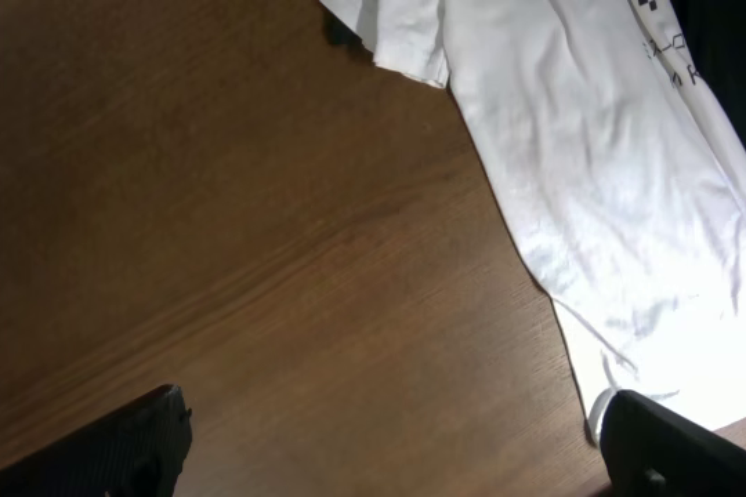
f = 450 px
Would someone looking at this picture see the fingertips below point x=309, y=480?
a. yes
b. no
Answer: b. no
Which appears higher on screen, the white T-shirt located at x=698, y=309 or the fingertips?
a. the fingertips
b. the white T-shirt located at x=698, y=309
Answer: b. the white T-shirt located at x=698, y=309
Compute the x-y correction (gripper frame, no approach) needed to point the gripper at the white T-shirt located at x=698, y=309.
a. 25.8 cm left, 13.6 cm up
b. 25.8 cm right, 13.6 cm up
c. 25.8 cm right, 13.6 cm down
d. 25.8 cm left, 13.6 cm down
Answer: c. 25.8 cm right, 13.6 cm down
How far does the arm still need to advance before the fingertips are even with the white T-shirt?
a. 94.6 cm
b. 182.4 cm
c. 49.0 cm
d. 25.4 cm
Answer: d. 25.4 cm
